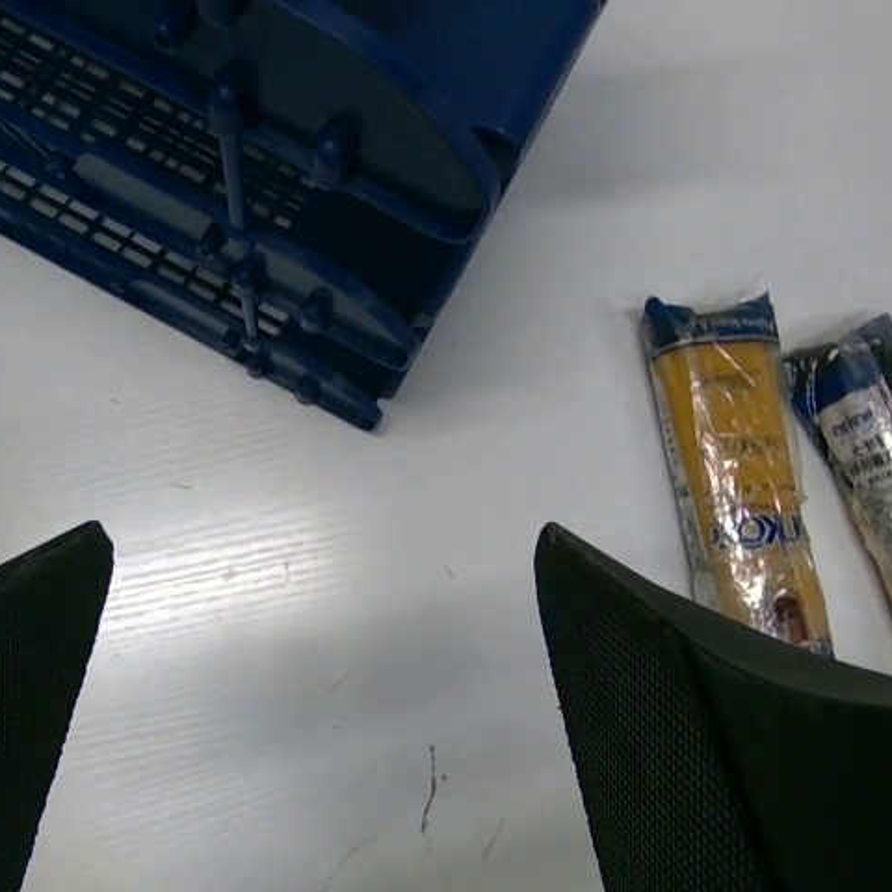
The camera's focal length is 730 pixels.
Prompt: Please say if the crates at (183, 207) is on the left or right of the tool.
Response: Left.

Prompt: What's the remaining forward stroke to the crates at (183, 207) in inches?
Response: 5.8in.

